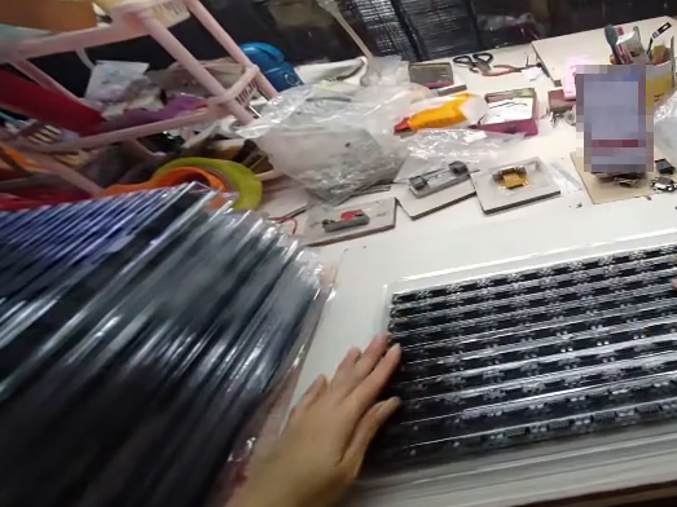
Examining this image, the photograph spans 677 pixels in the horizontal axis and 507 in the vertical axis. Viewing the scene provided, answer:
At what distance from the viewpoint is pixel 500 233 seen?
1.509 ft

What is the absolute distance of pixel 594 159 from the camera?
39.6 cm

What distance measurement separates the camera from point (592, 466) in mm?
249

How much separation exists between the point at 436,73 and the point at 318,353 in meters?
0.847

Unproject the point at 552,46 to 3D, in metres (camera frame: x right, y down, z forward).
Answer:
(0.435, -0.634, 0.768)

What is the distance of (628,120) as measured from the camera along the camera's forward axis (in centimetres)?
36.6

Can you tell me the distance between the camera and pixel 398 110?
640 millimetres

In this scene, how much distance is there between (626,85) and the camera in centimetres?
35.4

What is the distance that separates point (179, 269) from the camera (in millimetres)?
402

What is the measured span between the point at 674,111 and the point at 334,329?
1.822ft

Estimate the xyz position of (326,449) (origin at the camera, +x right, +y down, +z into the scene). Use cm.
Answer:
(-0.1, 16.3, 31.7)

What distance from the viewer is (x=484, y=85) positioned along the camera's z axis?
31.95 inches

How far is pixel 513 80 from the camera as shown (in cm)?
78.8

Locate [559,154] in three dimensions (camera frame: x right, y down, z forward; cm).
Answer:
(29.0, -18.5, 50.8)
